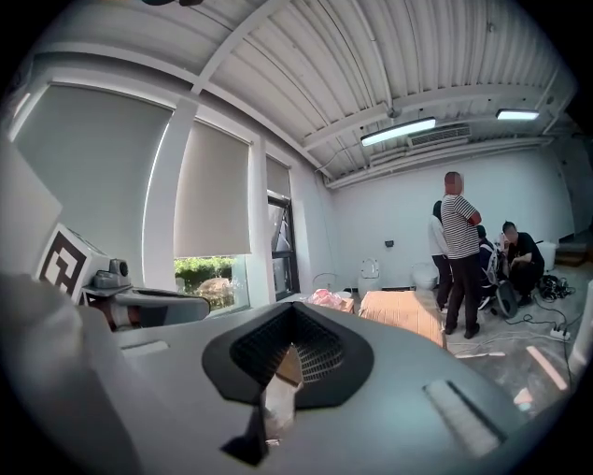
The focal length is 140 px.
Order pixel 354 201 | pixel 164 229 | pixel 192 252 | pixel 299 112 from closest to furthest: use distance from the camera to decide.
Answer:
pixel 164 229 → pixel 192 252 → pixel 299 112 → pixel 354 201

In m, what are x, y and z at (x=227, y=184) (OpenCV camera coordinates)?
(-0.732, -0.559, 1.348)

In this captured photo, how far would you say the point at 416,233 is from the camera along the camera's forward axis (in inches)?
90.99

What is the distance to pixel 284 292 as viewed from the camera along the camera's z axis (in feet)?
6.511

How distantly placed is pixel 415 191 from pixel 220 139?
3.426 m

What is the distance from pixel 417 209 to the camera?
228.9cm

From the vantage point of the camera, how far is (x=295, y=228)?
219.9 centimetres

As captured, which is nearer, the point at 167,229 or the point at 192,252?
the point at 167,229

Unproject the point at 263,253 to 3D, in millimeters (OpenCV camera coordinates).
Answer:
(-330, 166, 1399)

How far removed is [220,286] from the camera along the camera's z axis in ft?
4.513

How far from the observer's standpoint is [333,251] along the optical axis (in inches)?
113.48

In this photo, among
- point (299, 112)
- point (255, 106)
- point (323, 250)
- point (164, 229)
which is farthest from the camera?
point (323, 250)

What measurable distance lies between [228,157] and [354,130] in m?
2.076

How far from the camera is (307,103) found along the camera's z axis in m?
1.444

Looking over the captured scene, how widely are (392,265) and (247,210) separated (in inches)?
113.56

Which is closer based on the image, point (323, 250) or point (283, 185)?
point (283, 185)

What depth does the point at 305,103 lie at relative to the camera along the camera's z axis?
56.75 inches

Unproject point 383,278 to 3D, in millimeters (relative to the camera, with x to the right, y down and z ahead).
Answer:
(1827, 861, 2657)

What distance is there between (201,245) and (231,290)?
25.96 inches

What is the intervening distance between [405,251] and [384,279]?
709mm

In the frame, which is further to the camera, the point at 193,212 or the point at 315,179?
the point at 315,179

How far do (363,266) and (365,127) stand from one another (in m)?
2.450

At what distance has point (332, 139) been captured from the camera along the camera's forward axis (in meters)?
2.211
